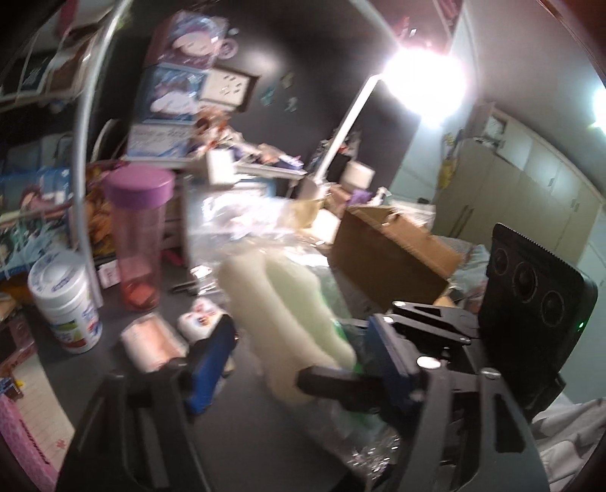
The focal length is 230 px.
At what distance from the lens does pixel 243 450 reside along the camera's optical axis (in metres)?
0.16

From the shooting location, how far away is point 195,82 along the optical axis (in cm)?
23.9

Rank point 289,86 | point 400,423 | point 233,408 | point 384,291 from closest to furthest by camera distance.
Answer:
1. point 400,423
2. point 233,408
3. point 384,291
4. point 289,86

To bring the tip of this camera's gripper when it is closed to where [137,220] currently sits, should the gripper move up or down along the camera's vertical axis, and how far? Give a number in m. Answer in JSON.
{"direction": "up", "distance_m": 0.068}

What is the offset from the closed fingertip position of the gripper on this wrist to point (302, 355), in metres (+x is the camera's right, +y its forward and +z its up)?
(0.000, -0.023, -0.015)

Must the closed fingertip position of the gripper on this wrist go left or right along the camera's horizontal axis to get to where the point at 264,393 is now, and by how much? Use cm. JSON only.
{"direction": "left", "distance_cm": 4.1}

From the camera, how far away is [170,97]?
0.726 ft

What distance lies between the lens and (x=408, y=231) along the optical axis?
37.5 centimetres

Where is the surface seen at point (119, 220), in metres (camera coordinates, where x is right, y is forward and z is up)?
(-0.172, 0.167, 0.033)

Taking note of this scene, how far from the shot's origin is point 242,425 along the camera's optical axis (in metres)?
0.18

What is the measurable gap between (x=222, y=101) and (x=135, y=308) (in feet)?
1.49

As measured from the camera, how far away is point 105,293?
22.7cm

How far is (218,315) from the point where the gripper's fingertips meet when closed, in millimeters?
165

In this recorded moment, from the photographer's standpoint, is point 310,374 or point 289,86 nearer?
point 310,374

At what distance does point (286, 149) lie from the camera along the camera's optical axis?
1.994ft

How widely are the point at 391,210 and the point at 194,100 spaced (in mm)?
357

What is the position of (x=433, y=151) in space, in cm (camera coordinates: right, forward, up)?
(105.9, 152.1, 84.3)

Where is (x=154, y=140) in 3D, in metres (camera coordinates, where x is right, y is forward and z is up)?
(-0.206, 0.248, 0.161)

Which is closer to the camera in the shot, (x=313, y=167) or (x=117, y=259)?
(x=117, y=259)

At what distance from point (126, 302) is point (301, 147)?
600mm

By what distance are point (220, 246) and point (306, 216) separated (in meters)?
0.23

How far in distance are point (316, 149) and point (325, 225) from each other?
11.88 inches

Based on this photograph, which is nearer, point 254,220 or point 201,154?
point 201,154

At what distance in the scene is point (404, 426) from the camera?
6.4 cm

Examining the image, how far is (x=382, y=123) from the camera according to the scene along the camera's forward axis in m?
0.64

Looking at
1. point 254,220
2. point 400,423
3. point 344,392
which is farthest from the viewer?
point 254,220

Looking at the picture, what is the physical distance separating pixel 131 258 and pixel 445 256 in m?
0.45
